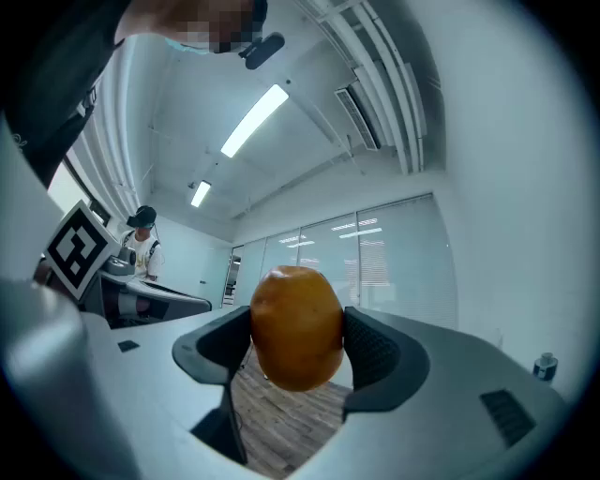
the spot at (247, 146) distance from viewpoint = 7.5 feet
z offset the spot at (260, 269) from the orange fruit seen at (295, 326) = 9.9 feet
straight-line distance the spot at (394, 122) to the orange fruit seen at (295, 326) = 6.2 feet
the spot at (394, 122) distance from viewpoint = 3.5 feet
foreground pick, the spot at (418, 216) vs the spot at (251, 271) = the spot at (418, 216)
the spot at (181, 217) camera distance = 10.5 feet
